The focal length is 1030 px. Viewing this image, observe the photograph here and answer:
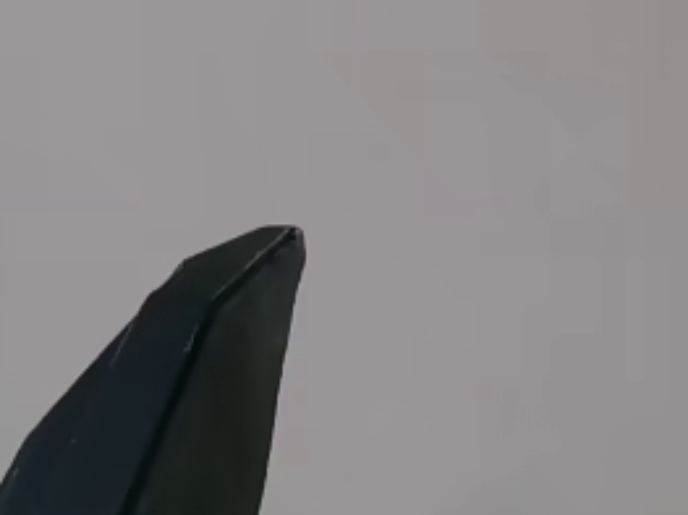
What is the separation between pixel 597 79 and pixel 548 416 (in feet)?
0.338

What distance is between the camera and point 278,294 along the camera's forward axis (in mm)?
115

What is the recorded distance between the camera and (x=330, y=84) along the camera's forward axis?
0.849 feet

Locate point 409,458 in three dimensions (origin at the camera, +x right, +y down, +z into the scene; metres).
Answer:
(0.012, 0.036, 0.188)

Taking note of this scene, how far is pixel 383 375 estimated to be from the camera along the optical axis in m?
0.200

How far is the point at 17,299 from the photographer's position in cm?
22.0

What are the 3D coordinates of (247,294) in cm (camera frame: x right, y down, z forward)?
(-0.9, 0.4, 10.6)

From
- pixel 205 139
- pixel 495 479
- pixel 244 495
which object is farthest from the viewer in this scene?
pixel 205 139

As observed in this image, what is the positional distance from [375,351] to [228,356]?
10.5cm

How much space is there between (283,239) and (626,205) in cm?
13.0

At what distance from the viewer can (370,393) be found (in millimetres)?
198

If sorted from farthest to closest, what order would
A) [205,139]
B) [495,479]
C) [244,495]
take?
1. [205,139]
2. [495,479]
3. [244,495]

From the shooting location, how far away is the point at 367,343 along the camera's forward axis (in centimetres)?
20.5

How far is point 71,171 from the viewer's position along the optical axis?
24.6 cm

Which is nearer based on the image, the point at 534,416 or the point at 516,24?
the point at 534,416

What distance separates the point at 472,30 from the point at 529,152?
0.165 feet

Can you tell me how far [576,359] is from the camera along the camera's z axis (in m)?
0.199

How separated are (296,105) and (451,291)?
0.070 metres

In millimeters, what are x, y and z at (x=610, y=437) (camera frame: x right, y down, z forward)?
(49, 33, 187)

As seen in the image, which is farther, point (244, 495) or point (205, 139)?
point (205, 139)

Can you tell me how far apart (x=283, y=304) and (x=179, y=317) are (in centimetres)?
2.2

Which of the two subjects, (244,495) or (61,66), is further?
(61,66)

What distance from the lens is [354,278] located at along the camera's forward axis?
8.53 inches
